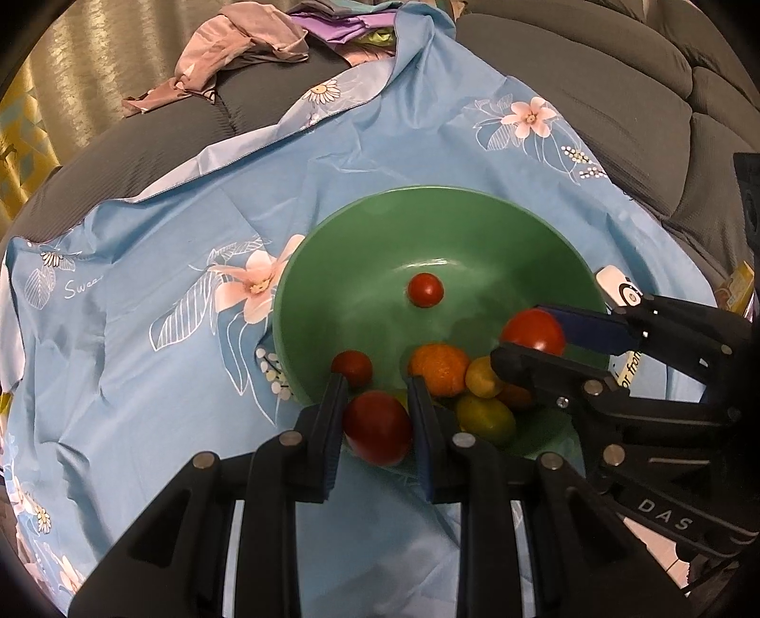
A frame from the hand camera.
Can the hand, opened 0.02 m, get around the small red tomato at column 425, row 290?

No

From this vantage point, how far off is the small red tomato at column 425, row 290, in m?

0.230 m

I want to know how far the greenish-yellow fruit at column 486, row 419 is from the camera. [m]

0.156 m

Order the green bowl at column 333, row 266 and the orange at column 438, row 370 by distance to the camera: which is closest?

The orange

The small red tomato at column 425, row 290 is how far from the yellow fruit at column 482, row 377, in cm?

9.3 cm

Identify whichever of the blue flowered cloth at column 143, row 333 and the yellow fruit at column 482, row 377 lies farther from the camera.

The blue flowered cloth

